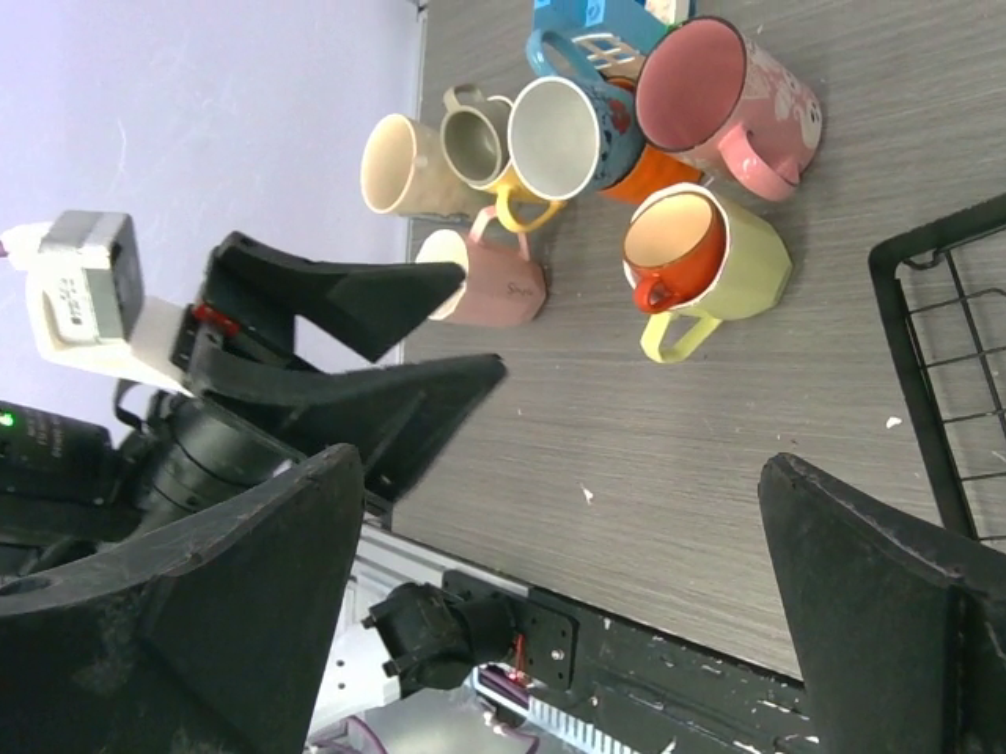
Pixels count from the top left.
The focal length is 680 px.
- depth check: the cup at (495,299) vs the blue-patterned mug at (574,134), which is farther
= cup
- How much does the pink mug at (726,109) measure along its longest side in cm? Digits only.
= 13.3
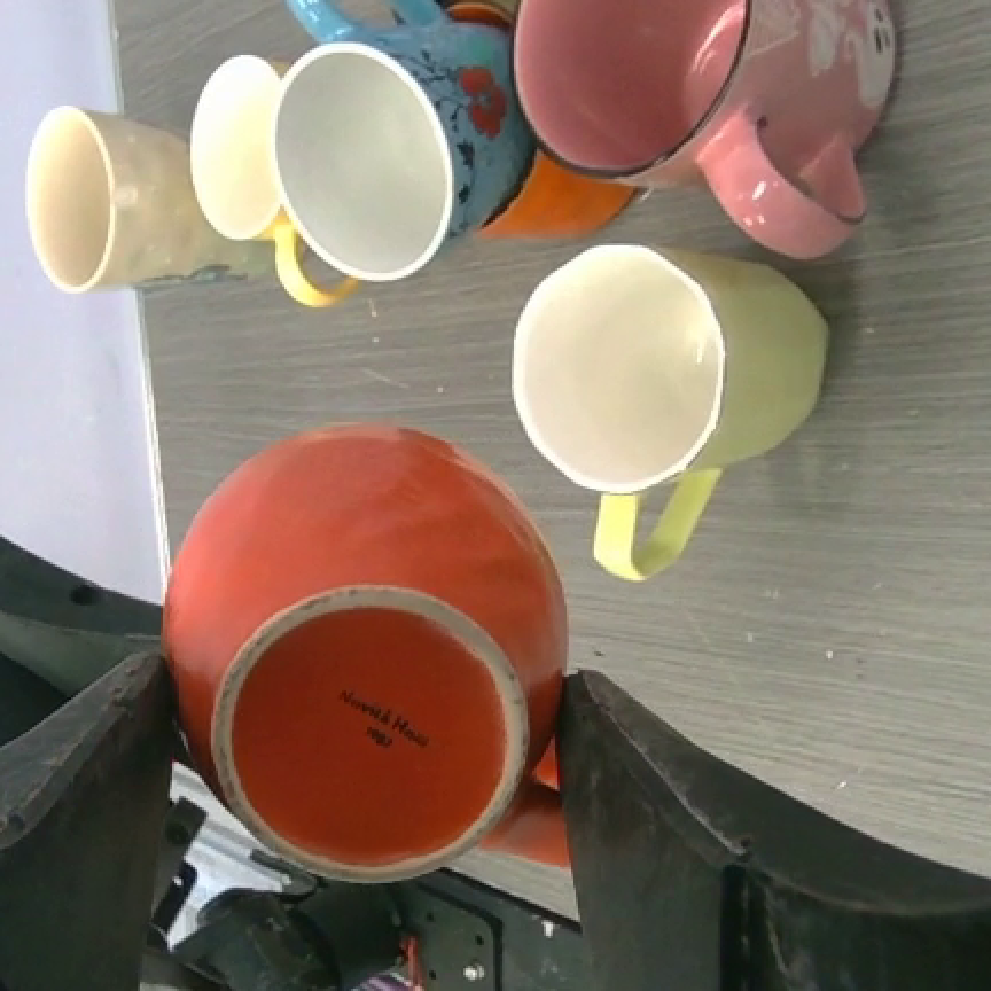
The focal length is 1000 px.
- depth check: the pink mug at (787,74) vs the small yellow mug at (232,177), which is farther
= small yellow mug
